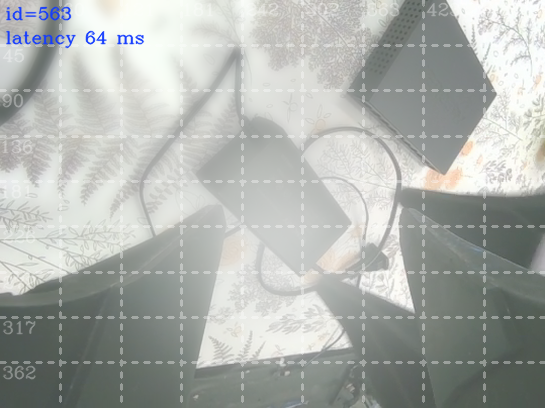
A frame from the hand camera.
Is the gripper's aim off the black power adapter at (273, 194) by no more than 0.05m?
no
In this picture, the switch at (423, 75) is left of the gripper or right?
right
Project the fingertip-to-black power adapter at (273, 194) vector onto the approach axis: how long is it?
approximately 0.068m
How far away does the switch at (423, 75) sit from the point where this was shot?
approximately 0.317m
